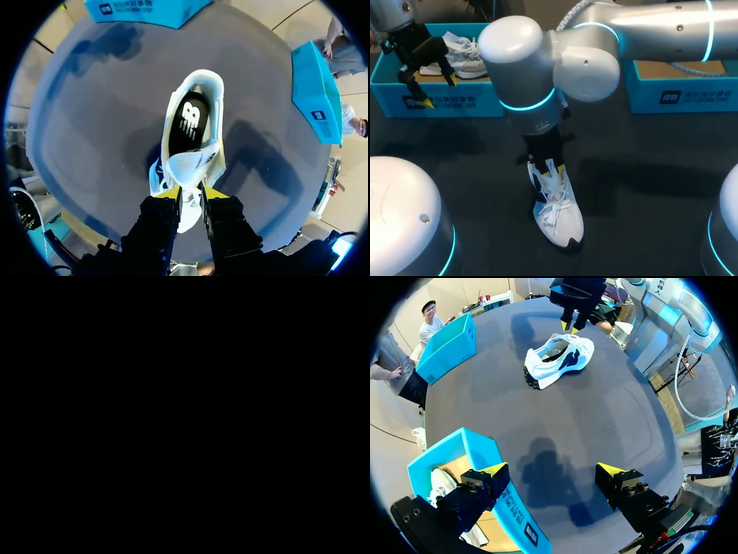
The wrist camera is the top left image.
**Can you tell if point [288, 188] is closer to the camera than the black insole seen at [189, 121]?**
No.

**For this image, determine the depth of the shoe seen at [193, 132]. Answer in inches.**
I'd estimate 7.9 in.

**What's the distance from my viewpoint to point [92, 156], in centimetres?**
Point [92, 156] sits about 20.6 cm away.

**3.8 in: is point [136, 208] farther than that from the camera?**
Yes.

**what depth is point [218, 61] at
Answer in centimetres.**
Point [218, 61] sits about 23.8 cm away.

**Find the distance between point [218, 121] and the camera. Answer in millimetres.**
Point [218, 121] sits about 156 mm away.

